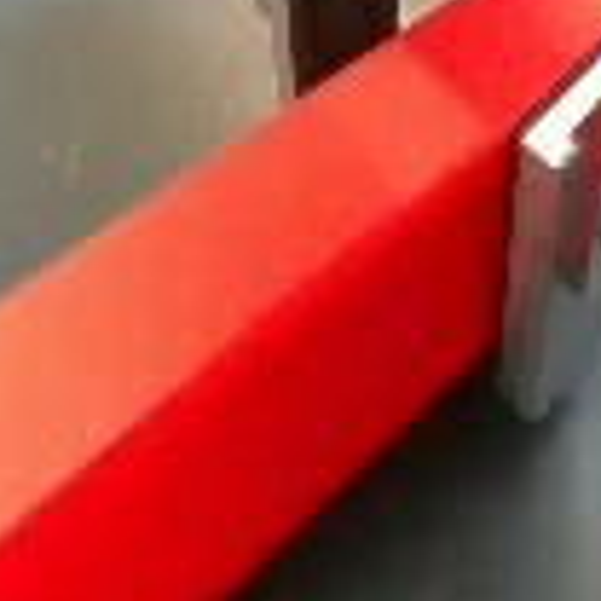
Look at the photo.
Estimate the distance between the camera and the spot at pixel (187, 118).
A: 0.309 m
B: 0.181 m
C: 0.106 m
B: 0.181 m

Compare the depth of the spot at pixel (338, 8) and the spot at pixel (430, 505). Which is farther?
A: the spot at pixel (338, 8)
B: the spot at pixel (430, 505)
A: the spot at pixel (338, 8)

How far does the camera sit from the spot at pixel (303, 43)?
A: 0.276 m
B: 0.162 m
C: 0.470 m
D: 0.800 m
B: 0.162 m

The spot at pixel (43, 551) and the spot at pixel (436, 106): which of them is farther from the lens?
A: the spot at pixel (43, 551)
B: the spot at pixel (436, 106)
B: the spot at pixel (436, 106)

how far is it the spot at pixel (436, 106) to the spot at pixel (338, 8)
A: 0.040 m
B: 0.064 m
A: 0.040 m

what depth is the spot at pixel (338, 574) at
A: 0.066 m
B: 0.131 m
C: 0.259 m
B: 0.131 m

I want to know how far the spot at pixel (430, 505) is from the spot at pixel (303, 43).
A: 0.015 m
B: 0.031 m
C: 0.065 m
C: 0.065 m

